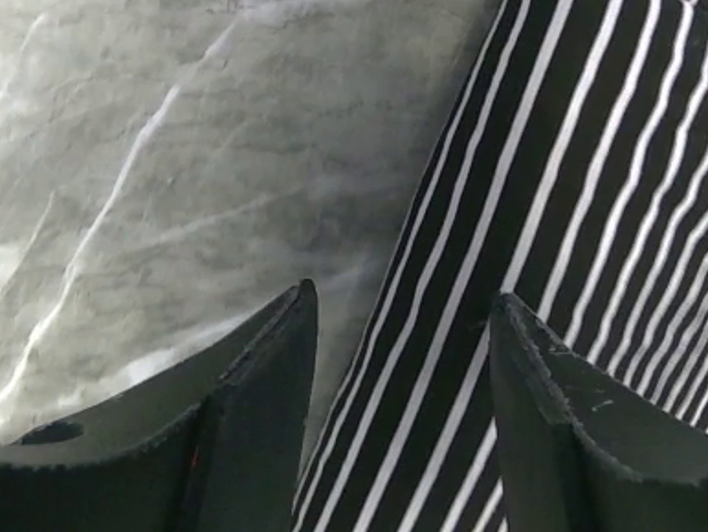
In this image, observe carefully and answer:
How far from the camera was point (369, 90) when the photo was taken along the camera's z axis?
0.168 metres

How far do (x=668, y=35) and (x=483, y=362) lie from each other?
9.0 cm

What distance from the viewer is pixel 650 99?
0.165 meters

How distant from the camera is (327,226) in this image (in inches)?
7.17

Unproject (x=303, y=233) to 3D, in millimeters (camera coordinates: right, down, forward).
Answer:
(-12, -8, 181)

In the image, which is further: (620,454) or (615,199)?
(615,199)

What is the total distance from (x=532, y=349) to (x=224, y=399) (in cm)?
4.5

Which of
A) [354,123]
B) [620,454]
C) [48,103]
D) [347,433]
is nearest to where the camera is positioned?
[620,454]

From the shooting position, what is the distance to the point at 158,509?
70 mm

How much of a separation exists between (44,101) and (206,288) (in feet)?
0.185

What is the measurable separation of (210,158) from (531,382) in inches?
3.89

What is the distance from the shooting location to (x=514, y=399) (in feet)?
0.352

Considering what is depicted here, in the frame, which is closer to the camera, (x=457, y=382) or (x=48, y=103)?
(x=48, y=103)

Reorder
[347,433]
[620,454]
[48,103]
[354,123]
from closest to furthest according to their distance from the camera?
[620,454]
[48,103]
[354,123]
[347,433]

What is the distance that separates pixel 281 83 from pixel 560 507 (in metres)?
0.119

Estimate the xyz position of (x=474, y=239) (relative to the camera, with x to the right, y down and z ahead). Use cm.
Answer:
(2.9, -0.6, 17.1)

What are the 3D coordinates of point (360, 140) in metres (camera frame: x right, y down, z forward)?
(0.002, -0.030, 0.173)

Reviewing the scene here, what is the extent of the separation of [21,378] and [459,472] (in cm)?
10.8

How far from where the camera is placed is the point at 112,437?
0.077 metres

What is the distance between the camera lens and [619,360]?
20.0 cm

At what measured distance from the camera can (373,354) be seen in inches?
7.34

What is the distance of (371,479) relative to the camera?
0.190 metres

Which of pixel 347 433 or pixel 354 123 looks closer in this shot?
pixel 354 123
